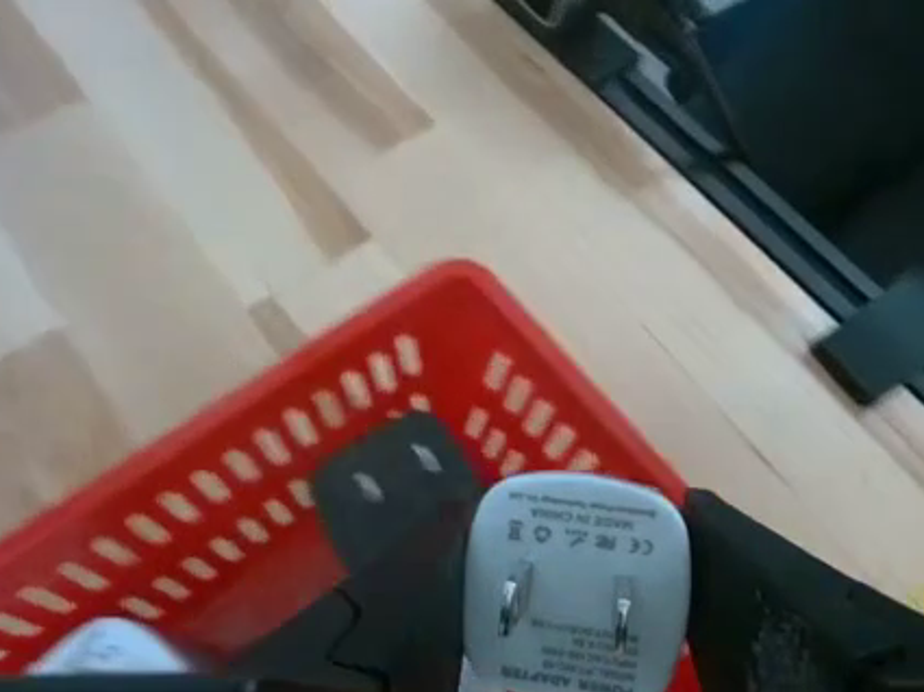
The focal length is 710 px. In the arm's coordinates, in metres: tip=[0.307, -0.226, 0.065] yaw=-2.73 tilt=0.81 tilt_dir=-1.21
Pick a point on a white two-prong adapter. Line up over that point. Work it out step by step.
White two-prong adapter: pixel (577, 575)
Spot straight below the gripper: (576, 521)
Error right in the image ≈ -0.003 m
Error up in the image ≈ -0.011 m
Image right, in the arm's axes = (cos(yaw), sin(yaw)) = (cos(-2.73), sin(-2.73)) = (-0.916, -0.400)
Image up, in the arm's axes = (-sin(yaw), cos(yaw)) = (0.400, -0.916)
Move = error right × image right + error up × image up = -0.003 × (-0.916, -0.400) + (-0.011) × (0.400, -0.916) = (-0.002, 0.011) m
Goal = tip + move = (0.307, -0.226) + (-0.002, 0.011) = (0.305, -0.215) m
Distance to move = √((-0.002)² + 0.011²) = 0.011 m
Lined up before the move (within 0.02 m)? 0.011 < 0.02, so yes
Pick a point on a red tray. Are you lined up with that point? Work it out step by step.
Red tray: pixel (185, 547)
Spot straight below the gripper: (576, 521)
Error right in the image ≈ -0.077 m
Error up in the image ≈ 0.006 m (measured in the arm's xy plane; from this camera angle, the point appears below the landing spot)
Image right, in the arm's axes = (cos(yaw), sin(yaw)) = (cos(-2.73), sin(-2.73)) = (-0.916, -0.400)
Image up, in the arm's axes = (-sin(yaw), cos(yaw)) = (0.400, -0.916)
Move = error right × image right + error up × image up = -0.077 × (-0.916, -0.400) + 0.006 × (0.400, -0.916) = (0.073, 0.025) m
Goal = tip + move = (0.307, -0.226) + (0.073, 0.025) = (0.380, -0.201) m
Distance to move = √(0.073² + 0.025²) = 0.077 m
Lined up (within 0.02 m)? 0.077 ≥ 0.02, so no
